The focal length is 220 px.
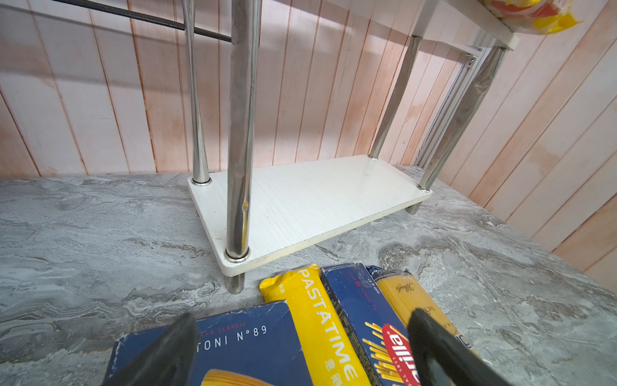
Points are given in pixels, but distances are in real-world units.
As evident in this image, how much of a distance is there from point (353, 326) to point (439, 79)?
79.8cm

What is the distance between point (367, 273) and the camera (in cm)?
31.6

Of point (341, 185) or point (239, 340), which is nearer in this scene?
point (239, 340)

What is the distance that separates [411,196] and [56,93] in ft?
2.240

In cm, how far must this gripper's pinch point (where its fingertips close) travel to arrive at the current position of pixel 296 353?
11.9

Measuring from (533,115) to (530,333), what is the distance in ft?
1.897

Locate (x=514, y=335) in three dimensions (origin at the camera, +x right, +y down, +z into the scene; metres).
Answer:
(0.322, 0.193, 0.327)

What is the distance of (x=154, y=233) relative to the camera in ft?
1.113

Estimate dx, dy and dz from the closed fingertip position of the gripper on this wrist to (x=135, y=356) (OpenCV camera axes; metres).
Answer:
(-0.123, 0.058, 0.065)

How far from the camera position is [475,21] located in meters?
0.261

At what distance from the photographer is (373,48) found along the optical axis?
565mm

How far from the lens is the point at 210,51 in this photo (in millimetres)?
424

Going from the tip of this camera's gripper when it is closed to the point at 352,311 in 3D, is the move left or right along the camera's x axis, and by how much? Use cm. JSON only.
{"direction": "right", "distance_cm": 6.2}

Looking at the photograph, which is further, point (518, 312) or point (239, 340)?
point (518, 312)

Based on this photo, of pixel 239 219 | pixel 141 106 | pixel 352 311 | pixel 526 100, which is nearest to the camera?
pixel 239 219

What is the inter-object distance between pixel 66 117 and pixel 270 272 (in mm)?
447

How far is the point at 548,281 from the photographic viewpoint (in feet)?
1.466

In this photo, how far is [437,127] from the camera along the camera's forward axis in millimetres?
811

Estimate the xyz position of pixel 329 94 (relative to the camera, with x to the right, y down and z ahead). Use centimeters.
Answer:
(7.4, -26.3, 58.0)

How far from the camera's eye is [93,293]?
254 mm

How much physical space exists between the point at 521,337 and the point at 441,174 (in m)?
0.619

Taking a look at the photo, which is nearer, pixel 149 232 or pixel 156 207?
pixel 149 232

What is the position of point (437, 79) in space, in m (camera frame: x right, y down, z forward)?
(0.448, -0.372, 0.714)

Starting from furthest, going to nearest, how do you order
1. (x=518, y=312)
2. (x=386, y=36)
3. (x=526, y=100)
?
(x=526, y=100), (x=386, y=36), (x=518, y=312)

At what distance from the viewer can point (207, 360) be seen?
0.172 metres

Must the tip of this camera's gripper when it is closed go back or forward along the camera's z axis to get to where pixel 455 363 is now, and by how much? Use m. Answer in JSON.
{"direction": "back", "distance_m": 0.027}

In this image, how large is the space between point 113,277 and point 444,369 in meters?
0.352
